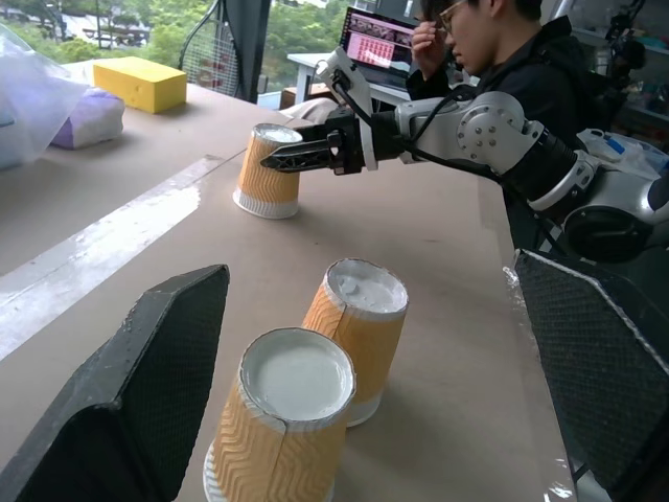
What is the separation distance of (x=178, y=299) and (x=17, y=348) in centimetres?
24.1

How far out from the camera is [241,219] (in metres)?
0.431

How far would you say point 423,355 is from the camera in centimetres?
32.7

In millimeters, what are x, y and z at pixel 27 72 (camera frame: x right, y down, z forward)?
(-293, -173, 393)

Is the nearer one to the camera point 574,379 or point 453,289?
point 574,379

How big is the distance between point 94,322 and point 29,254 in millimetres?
94

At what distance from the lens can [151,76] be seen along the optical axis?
59.9cm

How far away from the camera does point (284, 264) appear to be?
1.259 feet

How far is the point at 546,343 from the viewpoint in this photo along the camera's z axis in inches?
3.30

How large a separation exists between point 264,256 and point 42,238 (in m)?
0.181

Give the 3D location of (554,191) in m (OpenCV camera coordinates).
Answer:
(0.198, -0.055, 0.369)

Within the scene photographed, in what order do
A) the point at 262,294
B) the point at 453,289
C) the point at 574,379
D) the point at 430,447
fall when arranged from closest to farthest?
1. the point at 574,379
2. the point at 430,447
3. the point at 262,294
4. the point at 453,289

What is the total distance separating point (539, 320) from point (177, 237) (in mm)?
350

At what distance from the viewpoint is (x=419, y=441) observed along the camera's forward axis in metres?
0.261

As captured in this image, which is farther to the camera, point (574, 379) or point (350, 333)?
point (350, 333)

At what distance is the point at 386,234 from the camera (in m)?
0.470

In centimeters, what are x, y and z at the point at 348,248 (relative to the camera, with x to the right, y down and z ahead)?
(1.6, -0.4, 43.0)

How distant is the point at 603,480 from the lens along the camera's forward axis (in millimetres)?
66

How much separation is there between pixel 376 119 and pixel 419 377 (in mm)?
226

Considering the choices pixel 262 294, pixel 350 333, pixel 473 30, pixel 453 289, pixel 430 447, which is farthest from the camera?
pixel 473 30

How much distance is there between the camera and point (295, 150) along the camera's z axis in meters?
0.396

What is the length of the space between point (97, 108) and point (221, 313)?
487 millimetres
